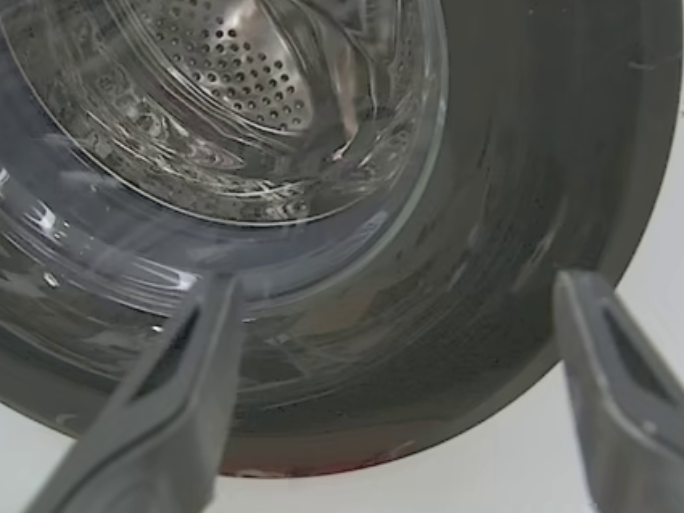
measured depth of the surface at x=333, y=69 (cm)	44
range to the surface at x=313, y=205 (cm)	48
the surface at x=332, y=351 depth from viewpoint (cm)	45
